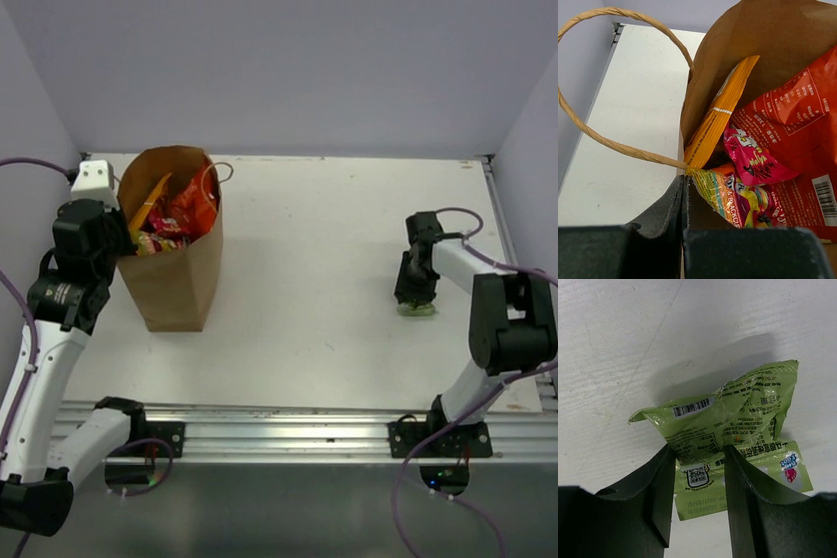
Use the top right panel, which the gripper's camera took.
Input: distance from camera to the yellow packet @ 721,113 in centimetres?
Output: About 22.3 cm.
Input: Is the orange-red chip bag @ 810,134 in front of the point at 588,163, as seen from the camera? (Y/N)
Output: Y.
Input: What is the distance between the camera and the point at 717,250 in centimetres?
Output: About 3.1 cm.
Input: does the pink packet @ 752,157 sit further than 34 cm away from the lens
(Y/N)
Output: N.
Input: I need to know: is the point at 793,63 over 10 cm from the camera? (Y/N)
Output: Y.
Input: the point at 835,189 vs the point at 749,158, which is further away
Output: The point at 749,158.
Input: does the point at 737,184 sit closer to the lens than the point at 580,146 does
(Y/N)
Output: Y.
